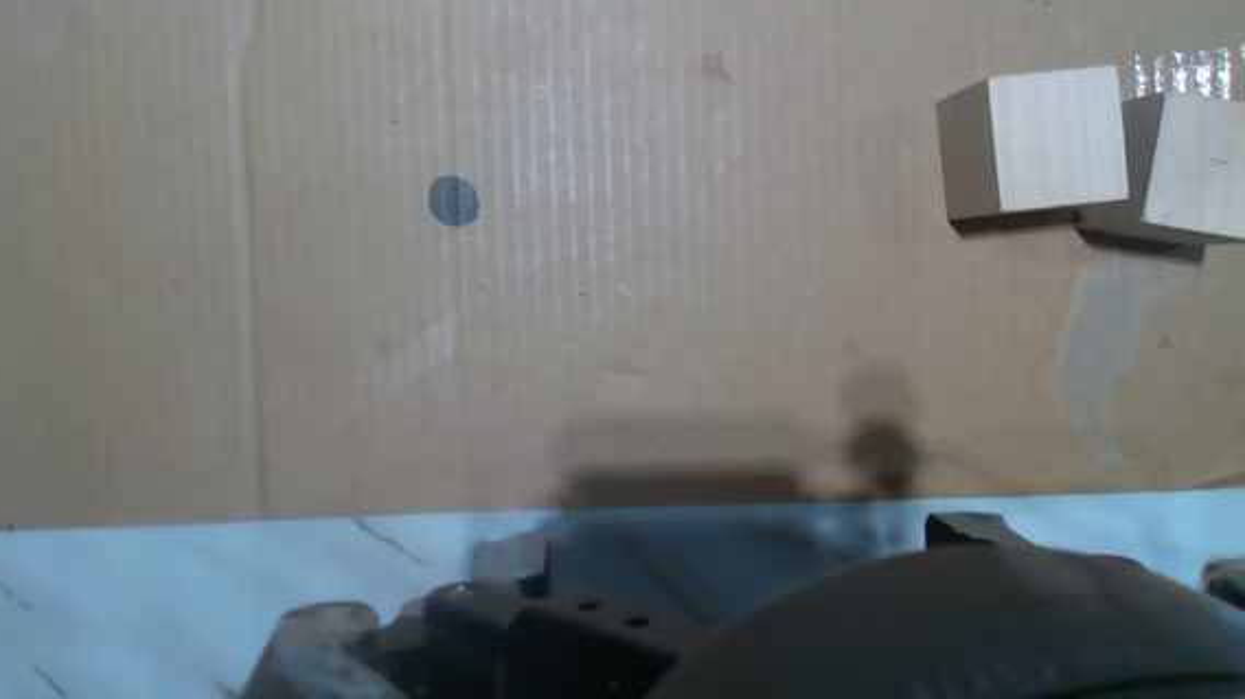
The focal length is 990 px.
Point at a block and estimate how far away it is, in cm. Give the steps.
Position in the image: (1033, 125)
Opposite edges: (1025, 76), (1038, 211)
Span in pixels = sqrt((1038 - 1025)^2 + (211 - 76)^2) = 136 px
Real span: about 5.2 cm
Distance from the camera = focal length * real span / span in pixels = 990 * 5.2 / 136 = 37.9 cm
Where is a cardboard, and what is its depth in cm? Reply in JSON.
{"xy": [711, 325], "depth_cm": 42.3}
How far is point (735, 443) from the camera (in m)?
0.423
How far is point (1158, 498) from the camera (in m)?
0.434
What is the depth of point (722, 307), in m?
0.423
